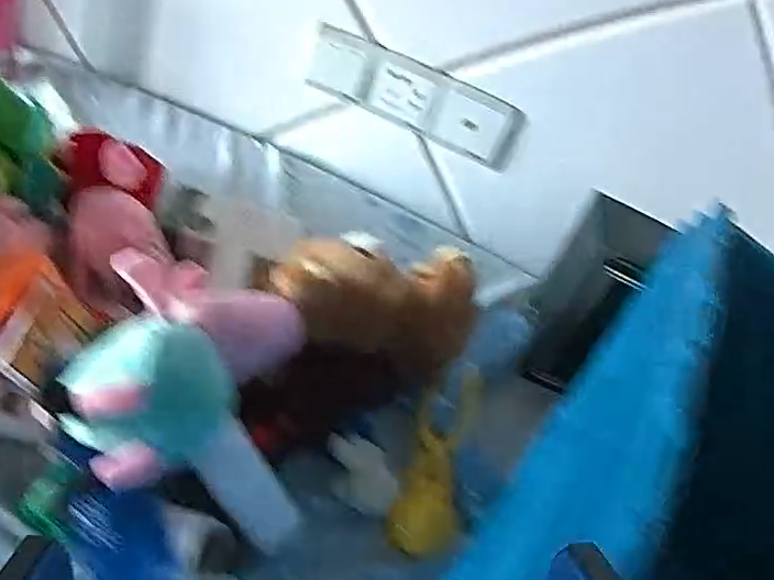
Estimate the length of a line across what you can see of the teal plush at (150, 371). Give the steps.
Actual span ≈ 7.1 cm
Endpoints: (139, 442), (160, 317)
Span in pixels = √((160 − 139)² + (442 − 317)²) = 127 px
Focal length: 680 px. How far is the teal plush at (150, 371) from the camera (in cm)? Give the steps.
Depth = focal length × actual span / span in pixels = 680 × 7.1 / 127 = 38.0 cm
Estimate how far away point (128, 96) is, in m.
0.77
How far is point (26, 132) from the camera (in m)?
0.53
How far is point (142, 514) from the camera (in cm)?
40.7
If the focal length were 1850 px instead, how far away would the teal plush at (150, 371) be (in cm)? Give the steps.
Depth = focal length × actual span / span in pixels = 1850 × 7.1 / 127 = 103.4 cm
